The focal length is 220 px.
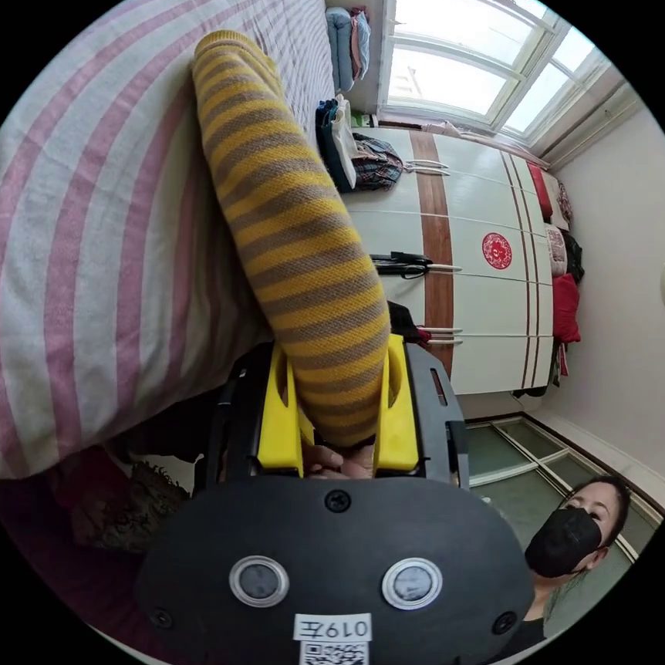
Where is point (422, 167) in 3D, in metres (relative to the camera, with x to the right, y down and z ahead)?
(0.853, -1.555, 1.585)

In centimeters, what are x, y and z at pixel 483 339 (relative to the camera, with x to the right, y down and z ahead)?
(133.5, 6.6, 164.8)

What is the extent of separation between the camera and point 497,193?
1530mm

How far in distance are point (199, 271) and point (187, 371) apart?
72mm

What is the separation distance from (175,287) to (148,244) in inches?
1.29

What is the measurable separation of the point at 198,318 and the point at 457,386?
2.027 m

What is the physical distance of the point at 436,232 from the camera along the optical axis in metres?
1.629

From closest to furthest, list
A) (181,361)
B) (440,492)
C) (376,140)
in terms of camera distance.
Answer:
1. (440,492)
2. (181,361)
3. (376,140)

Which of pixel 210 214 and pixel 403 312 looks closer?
pixel 210 214

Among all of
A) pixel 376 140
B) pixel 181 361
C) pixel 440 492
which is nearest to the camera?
pixel 440 492

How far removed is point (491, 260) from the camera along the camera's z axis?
1592 millimetres

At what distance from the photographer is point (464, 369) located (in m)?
1.681

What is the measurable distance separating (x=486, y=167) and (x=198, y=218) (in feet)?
9.042

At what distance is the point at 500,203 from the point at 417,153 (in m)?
0.956

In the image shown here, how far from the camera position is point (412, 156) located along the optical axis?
5.204 feet

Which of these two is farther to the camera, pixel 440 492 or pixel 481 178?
pixel 481 178

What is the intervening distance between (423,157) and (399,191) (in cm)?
52.8

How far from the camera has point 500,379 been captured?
166.0 centimetres

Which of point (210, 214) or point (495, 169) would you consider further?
point (495, 169)

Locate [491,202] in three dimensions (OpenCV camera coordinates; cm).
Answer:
(156.5, -126.5, 154.6)

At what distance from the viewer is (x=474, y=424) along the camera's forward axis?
2433 millimetres

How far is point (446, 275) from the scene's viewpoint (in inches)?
64.76

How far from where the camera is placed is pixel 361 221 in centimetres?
168.1
